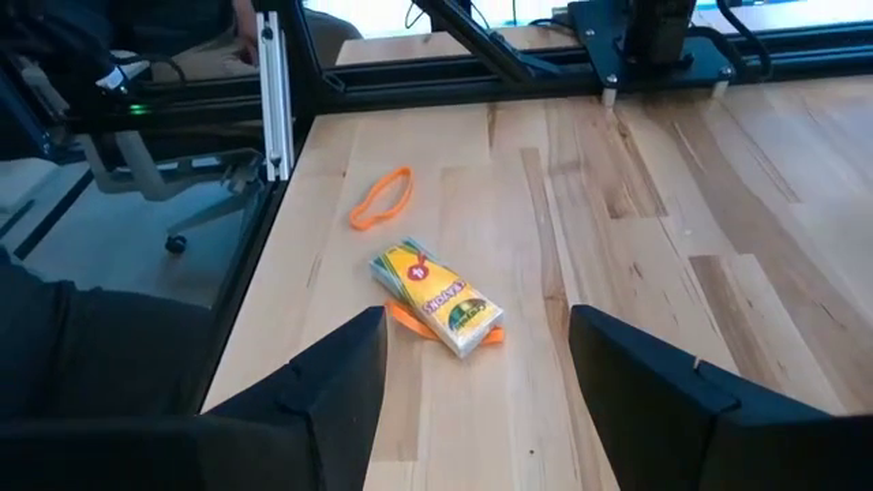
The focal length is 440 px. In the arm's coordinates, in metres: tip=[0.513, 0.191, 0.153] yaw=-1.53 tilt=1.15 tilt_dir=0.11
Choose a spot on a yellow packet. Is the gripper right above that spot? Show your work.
Yellow packet: at (456, 311)
Where the gripper would land: below the image
Error right in the image: about -0.025 m
Error up in the image: about 0.101 m
Image right, in the arm's axes = (cos(yaw), sin(yaw)) = (cos(-1.53), sin(-1.53)) = (0.041, -0.999)
Image up, in the arm's axes = (-sin(yaw), cos(yaw)) = (0.999, 0.041)
Move = error right * image right + error up * image up = -0.025 * (0.041, -0.999) + 0.101 * (0.999, 0.041) = (0.100, 0.029) m
New position = tip + move = (0.513, 0.191) + (0.100, 0.029) = (0.613, 0.220) m
Distance to move = sqrt(0.100^2 + 0.029^2) = 0.104 m
Lined up (within 0.02 m)? 0.104 >= 0.02, so no
